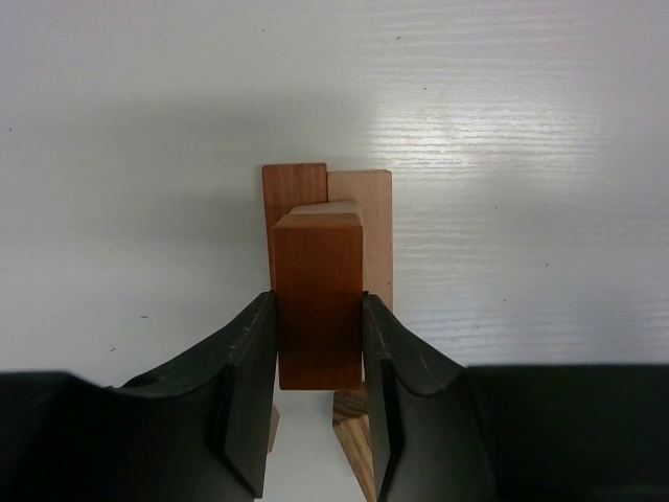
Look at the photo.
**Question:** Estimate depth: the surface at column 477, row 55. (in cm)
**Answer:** 18.8 centimeters

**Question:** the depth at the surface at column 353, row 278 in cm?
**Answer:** 13.7 centimeters

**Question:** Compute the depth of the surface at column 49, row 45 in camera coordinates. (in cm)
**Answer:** 18.9 centimeters

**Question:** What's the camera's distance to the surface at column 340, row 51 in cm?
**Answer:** 18.9 centimeters

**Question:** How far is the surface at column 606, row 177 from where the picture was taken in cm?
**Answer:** 20.0 centimeters

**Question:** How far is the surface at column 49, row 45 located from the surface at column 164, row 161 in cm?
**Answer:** 7.2 centimeters

